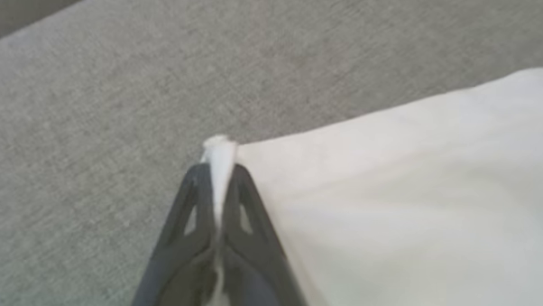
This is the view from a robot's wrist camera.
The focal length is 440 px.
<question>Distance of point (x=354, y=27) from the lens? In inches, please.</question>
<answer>6.7 in</answer>
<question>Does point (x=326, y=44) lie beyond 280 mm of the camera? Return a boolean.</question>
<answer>false</answer>
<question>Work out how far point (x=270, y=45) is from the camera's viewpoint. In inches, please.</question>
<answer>6.3 in</answer>
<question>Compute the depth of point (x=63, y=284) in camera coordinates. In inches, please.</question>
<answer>4.4 in</answer>
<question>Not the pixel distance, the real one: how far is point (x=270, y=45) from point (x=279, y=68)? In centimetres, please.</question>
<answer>1.1 cm</answer>
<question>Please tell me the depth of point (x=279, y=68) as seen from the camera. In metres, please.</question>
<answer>0.155 m</answer>
